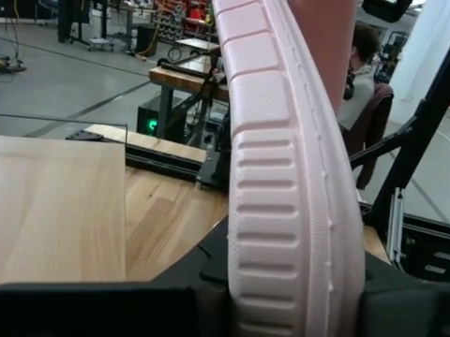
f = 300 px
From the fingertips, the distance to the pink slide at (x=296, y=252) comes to 4.8 centimetres.
